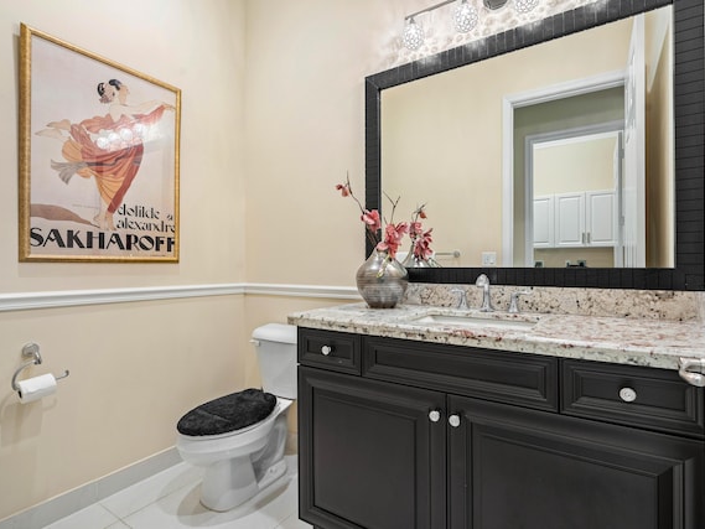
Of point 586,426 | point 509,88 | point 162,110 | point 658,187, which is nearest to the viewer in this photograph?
point 586,426

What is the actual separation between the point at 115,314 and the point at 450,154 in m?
1.72

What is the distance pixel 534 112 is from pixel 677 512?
1330 millimetres

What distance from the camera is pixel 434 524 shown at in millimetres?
1169

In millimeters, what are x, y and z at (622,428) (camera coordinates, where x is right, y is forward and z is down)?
(630, 885, 381)

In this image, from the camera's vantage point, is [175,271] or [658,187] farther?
[175,271]

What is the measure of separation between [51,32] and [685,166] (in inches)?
95.7

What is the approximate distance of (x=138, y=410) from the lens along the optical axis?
197 cm

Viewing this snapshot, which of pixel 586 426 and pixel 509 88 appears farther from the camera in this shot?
pixel 509 88

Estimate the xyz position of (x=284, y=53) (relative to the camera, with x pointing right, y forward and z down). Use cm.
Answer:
(-39, 229, -122)

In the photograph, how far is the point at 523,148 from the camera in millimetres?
1528

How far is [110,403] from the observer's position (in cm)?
187

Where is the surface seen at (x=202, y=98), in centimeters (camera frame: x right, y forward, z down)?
(-85, 226, -95)

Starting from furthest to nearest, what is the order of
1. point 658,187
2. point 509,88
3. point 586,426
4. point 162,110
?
point 162,110, point 509,88, point 658,187, point 586,426

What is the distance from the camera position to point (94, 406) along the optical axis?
71.6 inches

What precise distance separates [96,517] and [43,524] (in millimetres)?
179

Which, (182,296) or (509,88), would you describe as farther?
(182,296)

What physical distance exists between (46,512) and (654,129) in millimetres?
2726

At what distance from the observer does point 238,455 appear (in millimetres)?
1667

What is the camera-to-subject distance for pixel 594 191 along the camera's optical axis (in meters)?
1.38

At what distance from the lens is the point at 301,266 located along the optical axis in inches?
87.3

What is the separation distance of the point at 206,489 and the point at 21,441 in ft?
2.45

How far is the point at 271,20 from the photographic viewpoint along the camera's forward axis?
2.34 metres
